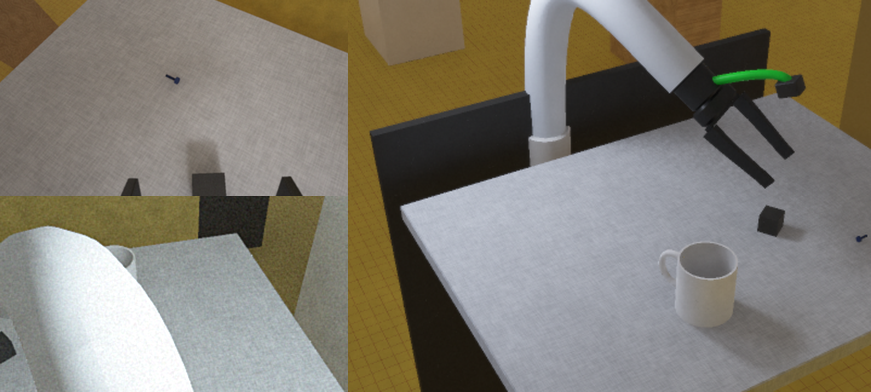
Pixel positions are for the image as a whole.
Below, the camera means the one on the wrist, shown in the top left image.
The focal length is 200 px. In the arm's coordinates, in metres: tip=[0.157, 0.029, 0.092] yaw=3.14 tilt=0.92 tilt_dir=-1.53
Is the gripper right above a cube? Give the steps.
Cube: at (209, 191)
Going straight down, the gripper lands at: (207, 187)
Error right in the picture ≈ 0.001 m
Error up in the picture ≈ -0.004 m
Picture right, in the arm's axes = (cos(yaw), sin(yaw)) = (cos(3.14), sin(3.14)) = (-1.000, 0.002)
Picture up, in the arm's axes = (-sin(yaw), cos(yaw)) = (-0.002, -1.000)
Move = error right × picture right + error up × picture up = 0.001 × (-1.000, 0.002) + (-0.004) × (-0.002, -1.000) = (-0.001, 0.004) m
Goal = tip + move = (0.157, 0.029) + (-0.001, 0.004) = (0.156, 0.033) m
Distance to move = √((-0.001)² + 0.004²) = 0.004 m
Lined up (within 0.02 m)? 0.004 < 0.02, so yes
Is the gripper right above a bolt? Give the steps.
Bolt: at (175, 79)
Going straight down, the gripper lands at: (207, 187)
Error right in the picture ≈ -0.038 m
Error up in the picture ≈ 0.130 m
Picture right, in the arm's axes = (cos(yaw), sin(yaw)) = (cos(3.14), sin(3.14)) = (-1.000, 0.002)
Picture up, in the arm's axes = (-sin(yaw), cos(yaw)) = (-0.002, -1.000)
Move = error right × picture right + error up × picture up = -0.038 × (-1.000, 0.002) + 0.130 × (-0.002, -1.000) = (0.038, -0.130) m
Goal = tip + move = (0.157, 0.029) + (0.038, -0.130) = (0.195, -0.101) m
Distance to move = √(0.038² + (-0.130)²) = 0.135 m
Lined up (within 0.02 m)? 0.135 ≥ 0.02, so no
